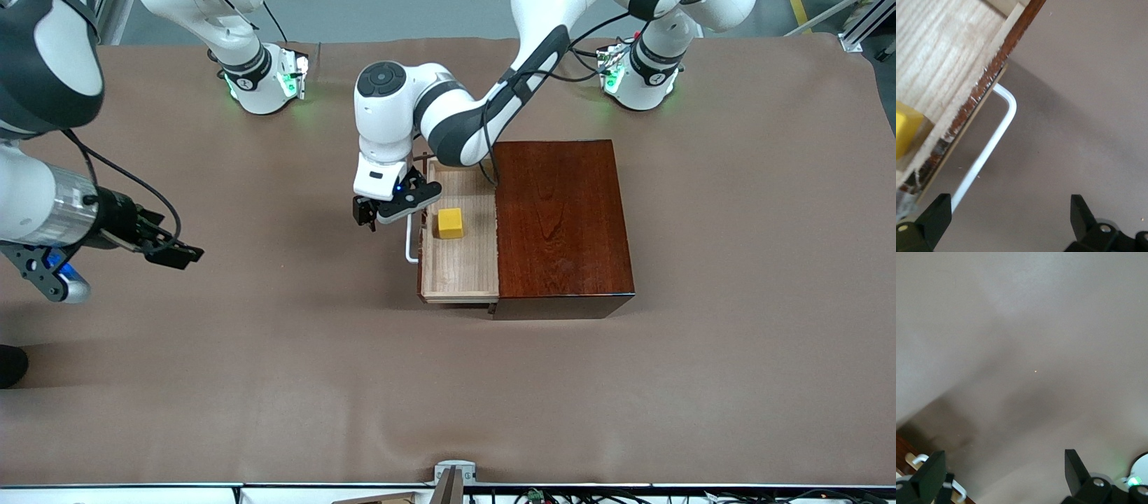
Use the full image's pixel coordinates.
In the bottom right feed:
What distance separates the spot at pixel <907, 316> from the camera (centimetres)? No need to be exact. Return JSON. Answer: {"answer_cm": 50}
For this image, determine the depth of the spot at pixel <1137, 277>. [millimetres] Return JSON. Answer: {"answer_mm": 487}
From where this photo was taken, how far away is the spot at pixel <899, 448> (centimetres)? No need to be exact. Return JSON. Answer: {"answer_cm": 48}
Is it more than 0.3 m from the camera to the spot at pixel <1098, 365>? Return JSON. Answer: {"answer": true}
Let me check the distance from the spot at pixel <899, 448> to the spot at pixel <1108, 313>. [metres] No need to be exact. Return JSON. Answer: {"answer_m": 0.61}
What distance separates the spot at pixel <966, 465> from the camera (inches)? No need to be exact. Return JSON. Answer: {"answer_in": 27}
